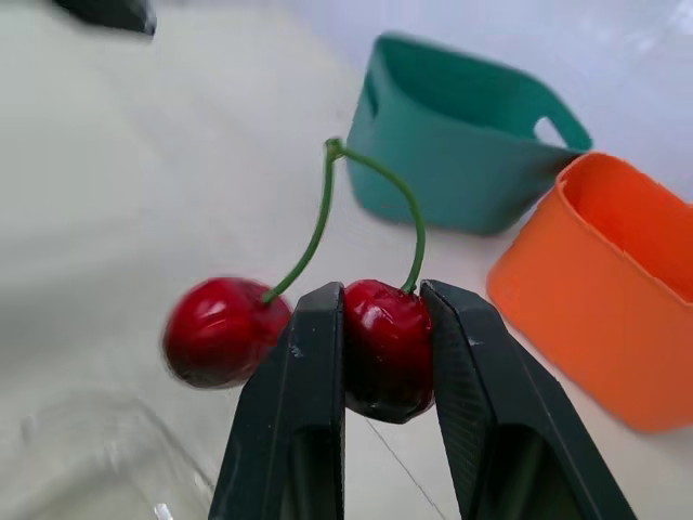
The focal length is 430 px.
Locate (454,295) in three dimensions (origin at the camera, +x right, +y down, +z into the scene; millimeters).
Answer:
(22, 7, 85)

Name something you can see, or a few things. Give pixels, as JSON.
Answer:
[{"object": "green stem", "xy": [324, 206]}]

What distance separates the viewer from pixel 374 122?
1.406 feet

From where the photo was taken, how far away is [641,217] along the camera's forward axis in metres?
0.457

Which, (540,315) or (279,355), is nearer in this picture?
(279,355)

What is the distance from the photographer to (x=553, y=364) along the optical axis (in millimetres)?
432

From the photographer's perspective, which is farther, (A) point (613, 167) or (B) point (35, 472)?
(A) point (613, 167)

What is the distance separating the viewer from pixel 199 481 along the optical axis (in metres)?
0.271

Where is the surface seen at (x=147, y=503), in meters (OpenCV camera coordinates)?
(-0.123, 0.149, 0.257)

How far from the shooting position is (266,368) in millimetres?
67

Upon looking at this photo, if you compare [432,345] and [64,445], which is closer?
[432,345]

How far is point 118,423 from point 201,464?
6.2 cm

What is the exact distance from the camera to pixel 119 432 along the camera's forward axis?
0.275 meters

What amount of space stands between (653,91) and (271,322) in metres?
0.669

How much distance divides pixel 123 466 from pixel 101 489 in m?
0.016

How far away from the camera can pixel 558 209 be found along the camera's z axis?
14.30 inches

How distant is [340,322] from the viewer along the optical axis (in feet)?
0.251

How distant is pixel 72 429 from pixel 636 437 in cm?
48.2
